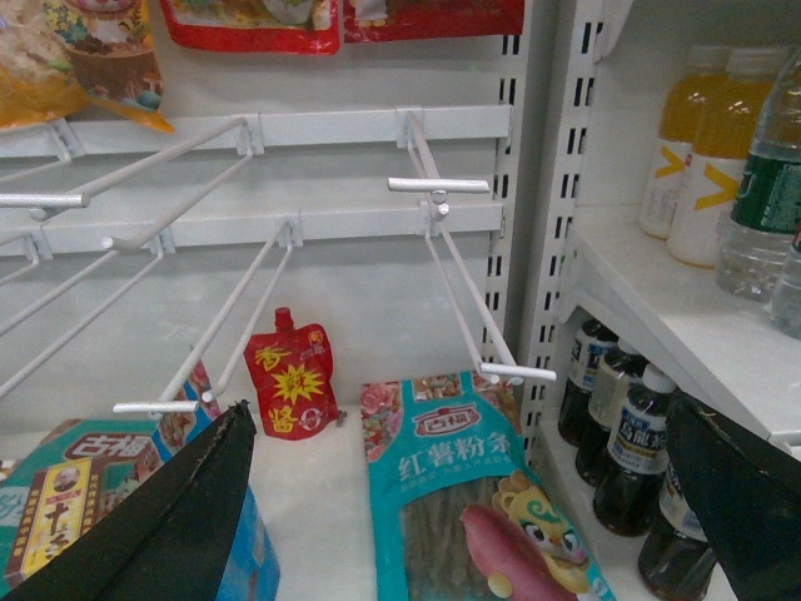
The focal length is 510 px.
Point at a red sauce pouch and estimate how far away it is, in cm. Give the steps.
Pixel: (292, 388)
Opposite edges: (253, 384), (332, 362)
Size in pixels = sqrt((332 - 253)^2 + (384 - 362)^2) = 82 px
Actual size ≈ 9.3 cm
Depth = focal length * actual size / size in pixels = 510 * 9.3 / 82 = 57.8 cm
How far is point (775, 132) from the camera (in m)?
0.368
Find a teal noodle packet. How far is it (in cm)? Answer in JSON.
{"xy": [469, 487], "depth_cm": 49.4}
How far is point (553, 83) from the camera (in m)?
0.527
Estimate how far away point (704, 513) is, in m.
0.090
